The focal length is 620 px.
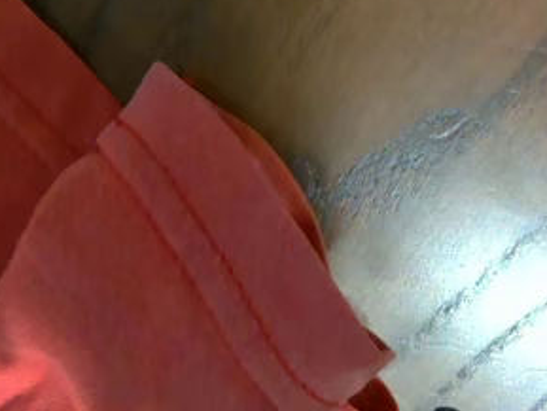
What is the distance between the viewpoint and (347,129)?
0.378ft

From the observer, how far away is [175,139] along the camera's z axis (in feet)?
0.306

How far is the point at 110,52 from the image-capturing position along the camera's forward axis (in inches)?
4.31

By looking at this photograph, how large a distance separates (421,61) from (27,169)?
2.95 inches

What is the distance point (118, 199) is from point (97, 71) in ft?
0.101

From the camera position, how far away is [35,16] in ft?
0.348

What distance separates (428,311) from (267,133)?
4.9cm

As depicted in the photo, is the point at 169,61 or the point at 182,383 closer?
the point at 182,383

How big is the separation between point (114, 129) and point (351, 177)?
46mm

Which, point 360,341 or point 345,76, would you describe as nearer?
point 360,341

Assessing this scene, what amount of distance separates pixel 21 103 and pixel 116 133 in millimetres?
28

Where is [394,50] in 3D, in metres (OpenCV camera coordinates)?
(0.021, -0.027, 0.111)

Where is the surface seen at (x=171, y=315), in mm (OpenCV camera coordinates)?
(-15, 16, 89)

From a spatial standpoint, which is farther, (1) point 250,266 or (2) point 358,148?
(2) point 358,148

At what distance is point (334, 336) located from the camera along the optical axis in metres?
0.086

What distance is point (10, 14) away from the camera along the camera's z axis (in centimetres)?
10.6

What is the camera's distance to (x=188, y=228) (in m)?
0.090

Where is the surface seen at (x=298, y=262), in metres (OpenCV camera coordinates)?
(0.003, 0.008, 0.088)

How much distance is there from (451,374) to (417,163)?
4.7 centimetres

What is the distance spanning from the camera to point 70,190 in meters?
0.095

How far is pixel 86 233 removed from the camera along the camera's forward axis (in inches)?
3.62
